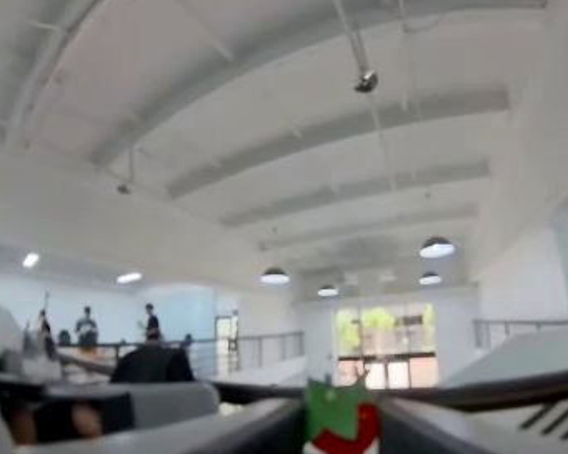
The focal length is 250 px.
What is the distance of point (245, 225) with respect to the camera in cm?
572.6

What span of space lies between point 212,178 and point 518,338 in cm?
471.3

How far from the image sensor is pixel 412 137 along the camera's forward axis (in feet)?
10.995

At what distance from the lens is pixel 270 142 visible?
386.8 cm

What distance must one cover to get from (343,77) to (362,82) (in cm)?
117.2

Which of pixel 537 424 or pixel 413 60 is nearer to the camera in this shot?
pixel 537 424

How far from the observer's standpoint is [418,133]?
128.66 inches

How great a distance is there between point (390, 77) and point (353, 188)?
7.419 ft

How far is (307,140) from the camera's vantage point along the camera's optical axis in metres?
3.646

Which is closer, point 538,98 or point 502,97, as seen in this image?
point 538,98

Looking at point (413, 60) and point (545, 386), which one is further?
point (413, 60)

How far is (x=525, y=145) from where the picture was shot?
2.301m

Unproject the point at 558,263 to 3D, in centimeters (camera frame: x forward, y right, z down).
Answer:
(195.8, 334.0, 25.9)

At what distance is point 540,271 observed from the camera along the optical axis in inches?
93.40

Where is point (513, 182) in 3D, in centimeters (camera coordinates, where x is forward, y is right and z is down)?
(278.4, 325.8, -84.6)

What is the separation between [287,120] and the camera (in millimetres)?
3415

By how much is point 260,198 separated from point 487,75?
4.257 metres

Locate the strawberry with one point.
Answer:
(343,428)
